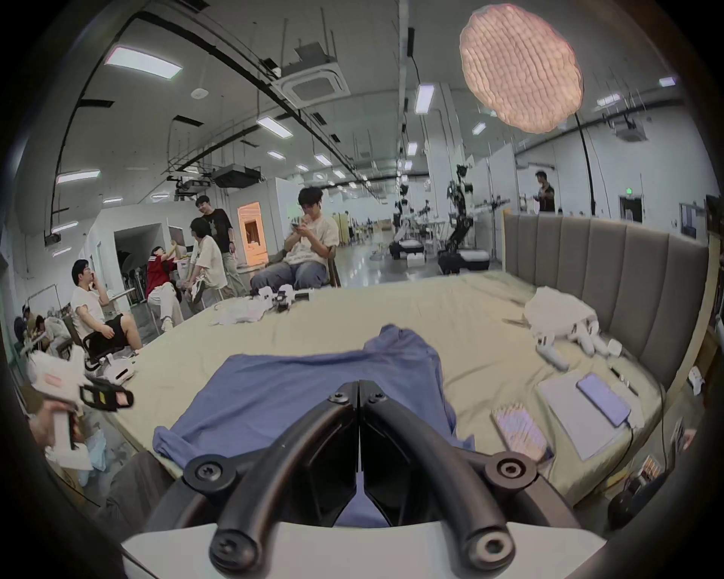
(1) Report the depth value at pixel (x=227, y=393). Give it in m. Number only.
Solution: 0.444
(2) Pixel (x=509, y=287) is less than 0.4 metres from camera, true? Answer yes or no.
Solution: No
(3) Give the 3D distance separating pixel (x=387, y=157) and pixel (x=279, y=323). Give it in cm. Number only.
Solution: 823.6
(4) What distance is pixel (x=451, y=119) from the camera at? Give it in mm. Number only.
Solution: 4572
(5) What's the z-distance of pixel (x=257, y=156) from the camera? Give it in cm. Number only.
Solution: 632.1
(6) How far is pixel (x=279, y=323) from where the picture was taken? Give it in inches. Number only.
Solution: 34.2
